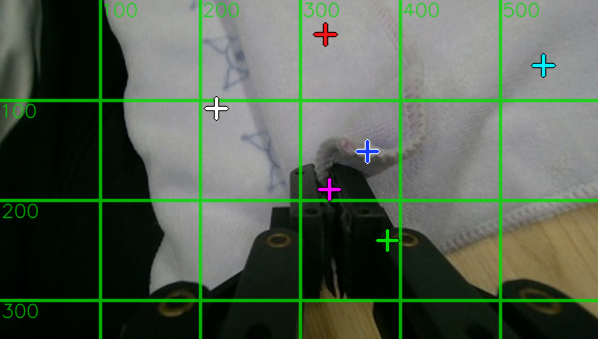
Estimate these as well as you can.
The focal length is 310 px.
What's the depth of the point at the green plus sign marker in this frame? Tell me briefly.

The depth is 70 millimetres.

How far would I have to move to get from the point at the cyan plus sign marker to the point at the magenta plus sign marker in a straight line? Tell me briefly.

Roughly 105 millimetres.

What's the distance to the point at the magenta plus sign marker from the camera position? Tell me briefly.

About 102 millimetres.

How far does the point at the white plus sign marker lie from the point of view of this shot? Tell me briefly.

That's 135 millimetres.

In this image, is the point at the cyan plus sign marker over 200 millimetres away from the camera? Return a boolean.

False

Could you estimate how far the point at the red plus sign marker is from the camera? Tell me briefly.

About 137 millimetres.

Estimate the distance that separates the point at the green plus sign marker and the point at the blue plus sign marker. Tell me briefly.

Straight line: 37 millimetres.

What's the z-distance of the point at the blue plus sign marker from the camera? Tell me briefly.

Close to 100 millimetres.

